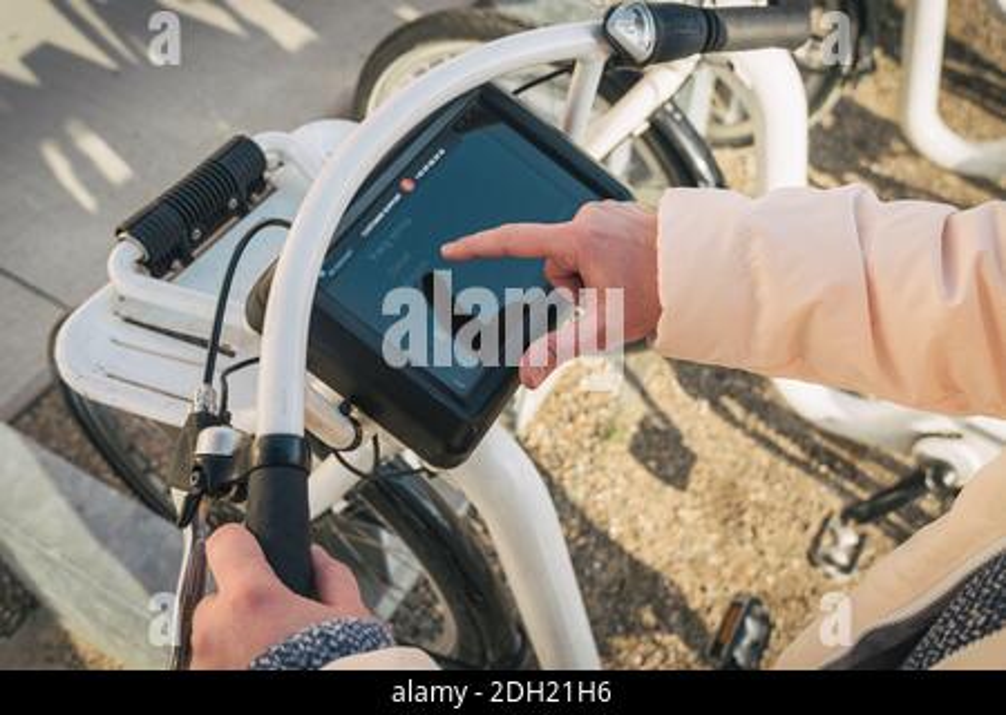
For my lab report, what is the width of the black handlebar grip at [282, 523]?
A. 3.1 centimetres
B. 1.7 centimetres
A

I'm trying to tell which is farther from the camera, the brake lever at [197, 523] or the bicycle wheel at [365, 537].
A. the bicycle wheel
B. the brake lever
A

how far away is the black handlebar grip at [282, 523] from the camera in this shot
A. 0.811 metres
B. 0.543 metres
A

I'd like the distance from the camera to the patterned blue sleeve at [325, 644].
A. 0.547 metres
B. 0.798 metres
B

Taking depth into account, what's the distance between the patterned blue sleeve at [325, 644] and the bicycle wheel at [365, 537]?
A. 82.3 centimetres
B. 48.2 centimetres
A

